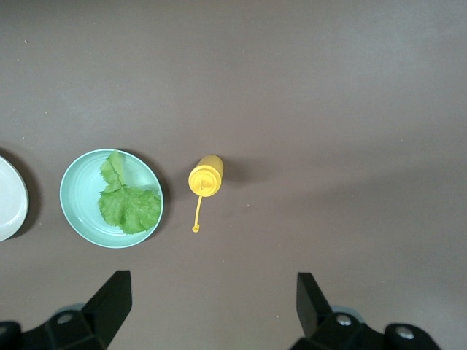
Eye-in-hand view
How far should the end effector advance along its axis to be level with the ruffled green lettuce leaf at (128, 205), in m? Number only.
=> 0.387
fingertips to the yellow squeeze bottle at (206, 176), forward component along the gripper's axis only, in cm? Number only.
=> 24.7
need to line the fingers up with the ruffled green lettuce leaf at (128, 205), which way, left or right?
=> left
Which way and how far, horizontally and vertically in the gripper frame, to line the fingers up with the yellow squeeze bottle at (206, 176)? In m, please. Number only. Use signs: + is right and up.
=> -0.029, 0.031
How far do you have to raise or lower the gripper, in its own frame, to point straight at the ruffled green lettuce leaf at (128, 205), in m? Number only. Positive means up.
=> -0.042
